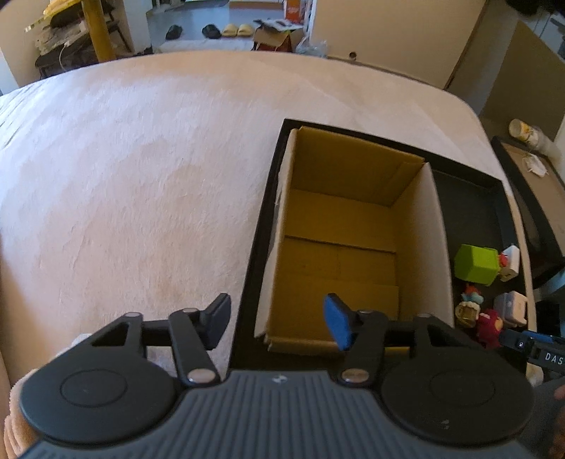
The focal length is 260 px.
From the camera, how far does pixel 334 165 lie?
10.54 inches

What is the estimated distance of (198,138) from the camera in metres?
0.359

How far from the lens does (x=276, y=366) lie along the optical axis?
8.77 inches

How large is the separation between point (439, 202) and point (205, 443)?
399mm

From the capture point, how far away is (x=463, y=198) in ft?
1.125

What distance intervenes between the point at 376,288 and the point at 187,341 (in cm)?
22.9

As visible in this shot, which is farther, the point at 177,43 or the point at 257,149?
the point at 177,43

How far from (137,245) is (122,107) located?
319mm

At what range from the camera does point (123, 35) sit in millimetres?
1011

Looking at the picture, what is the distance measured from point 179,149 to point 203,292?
21.3 centimetres

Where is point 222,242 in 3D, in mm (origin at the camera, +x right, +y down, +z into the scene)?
(-61, 6, 285)

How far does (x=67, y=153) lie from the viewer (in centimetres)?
34.2

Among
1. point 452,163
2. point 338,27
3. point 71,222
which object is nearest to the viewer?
point 71,222

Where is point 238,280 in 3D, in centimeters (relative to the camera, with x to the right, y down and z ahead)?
(-4.1, 4.5, 26.7)

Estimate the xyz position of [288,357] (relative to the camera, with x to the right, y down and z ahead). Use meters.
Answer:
(0.009, 0.113, 0.227)

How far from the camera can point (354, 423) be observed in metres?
0.043

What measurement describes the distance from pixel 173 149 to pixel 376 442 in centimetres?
39.1

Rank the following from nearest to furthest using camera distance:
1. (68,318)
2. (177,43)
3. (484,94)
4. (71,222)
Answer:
1. (68,318)
2. (71,222)
3. (484,94)
4. (177,43)

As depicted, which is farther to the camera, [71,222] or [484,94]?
[484,94]

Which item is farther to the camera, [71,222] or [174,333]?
[71,222]

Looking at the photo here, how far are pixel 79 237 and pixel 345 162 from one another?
1.116 feet

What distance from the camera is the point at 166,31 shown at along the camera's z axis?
1458mm

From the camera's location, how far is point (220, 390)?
0.053m
